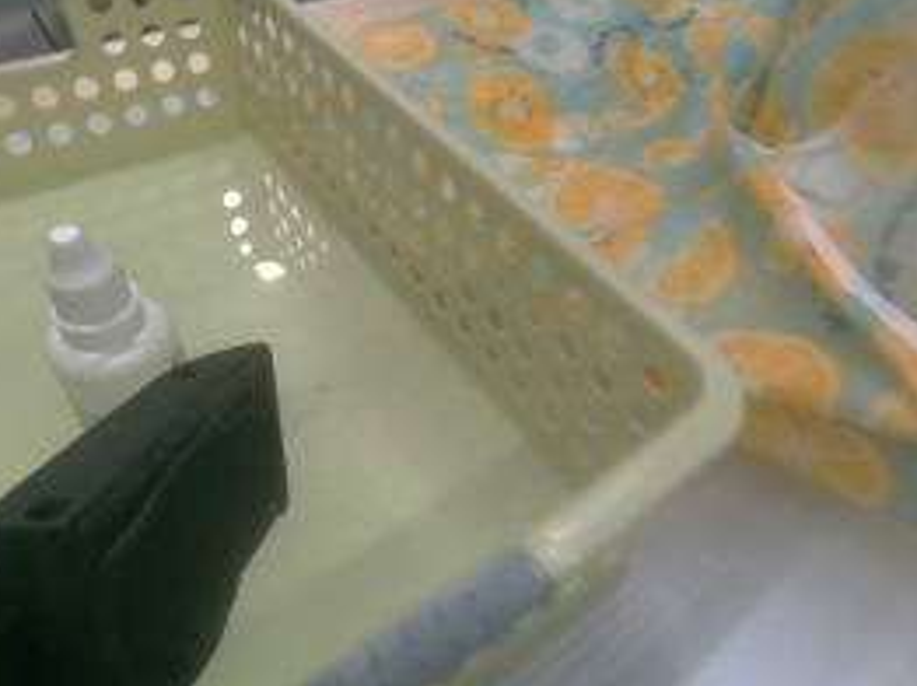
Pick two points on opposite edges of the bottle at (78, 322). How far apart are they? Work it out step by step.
Actual size ~ 2.8 cm
Opposite edges: (45, 346), (131, 285)
Size in the image = sqrt((131 - 45)**2 + (346 - 285)**2) = 105 px
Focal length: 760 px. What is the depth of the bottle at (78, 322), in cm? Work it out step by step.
Depth = focal length * actual size / size in the image = 760 * 2.8 / 105 = 20.3 cm
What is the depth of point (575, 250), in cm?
19.7
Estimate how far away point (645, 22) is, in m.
0.444
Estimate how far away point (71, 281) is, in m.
0.177
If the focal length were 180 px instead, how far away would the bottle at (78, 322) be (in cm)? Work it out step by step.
Depth = focal length * actual size / size in the image = 180 * 2.8 / 105 = 4.8 cm
